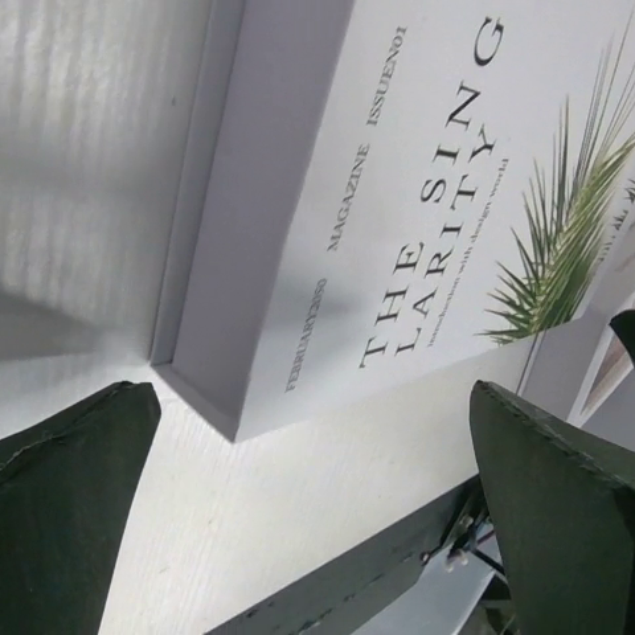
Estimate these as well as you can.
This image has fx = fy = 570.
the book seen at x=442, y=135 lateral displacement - 0.04 m to the right
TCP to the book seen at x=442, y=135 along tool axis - 0.05 m
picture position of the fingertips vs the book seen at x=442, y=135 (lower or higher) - lower
